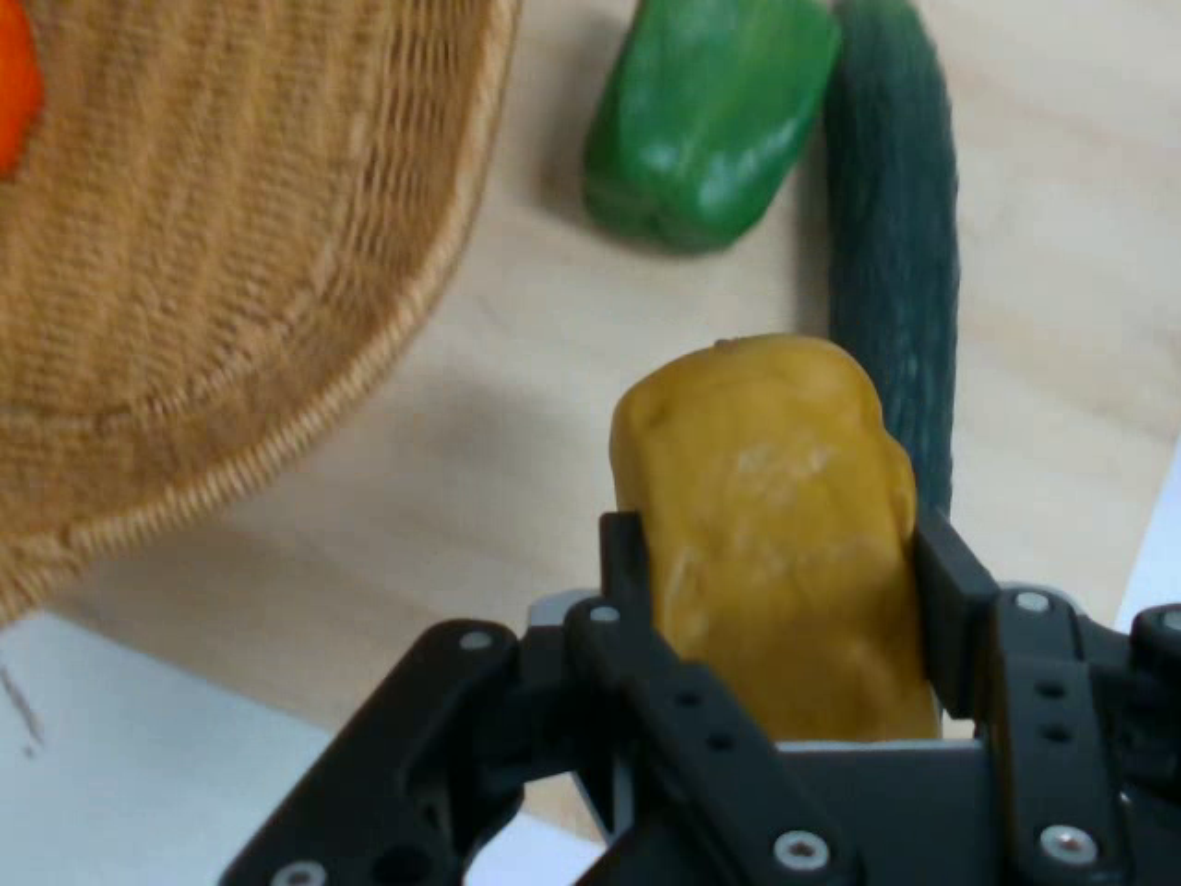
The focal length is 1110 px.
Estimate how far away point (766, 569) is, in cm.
18.0
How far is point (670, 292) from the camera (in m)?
0.370
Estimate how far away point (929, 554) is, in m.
0.176
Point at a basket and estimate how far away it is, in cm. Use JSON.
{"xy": [240, 202], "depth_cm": 35.8}
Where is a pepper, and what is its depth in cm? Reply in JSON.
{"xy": [715, 87], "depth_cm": 32.3}
